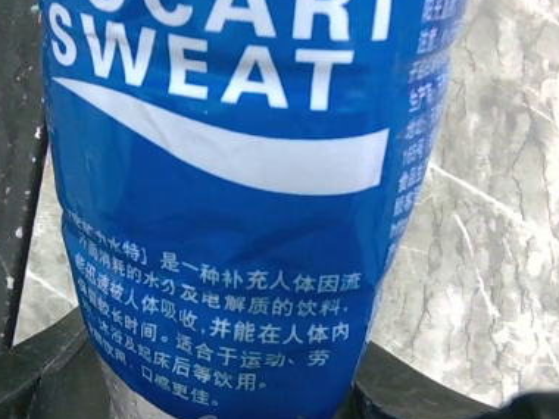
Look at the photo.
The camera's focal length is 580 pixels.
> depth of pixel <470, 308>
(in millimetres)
243 millimetres or so.
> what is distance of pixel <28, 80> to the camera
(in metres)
Somewhere near 0.228 metres.
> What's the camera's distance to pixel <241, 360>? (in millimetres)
Roughly 68 millimetres from the viewpoint.
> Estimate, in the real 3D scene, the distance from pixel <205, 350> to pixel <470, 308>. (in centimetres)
About 19.7 centimetres apart.
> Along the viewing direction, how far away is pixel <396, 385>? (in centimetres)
Close to 8.3 centimetres.
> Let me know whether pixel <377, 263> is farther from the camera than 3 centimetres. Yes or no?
yes
